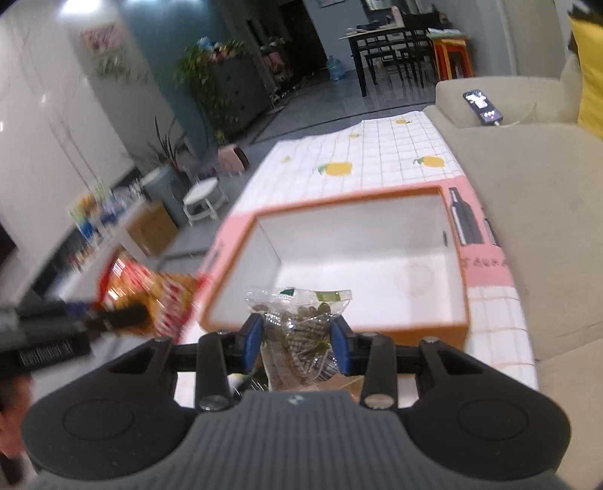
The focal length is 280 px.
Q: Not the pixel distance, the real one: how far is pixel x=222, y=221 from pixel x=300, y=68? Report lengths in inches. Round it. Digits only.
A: 172
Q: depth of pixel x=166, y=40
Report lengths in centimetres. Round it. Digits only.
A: 206
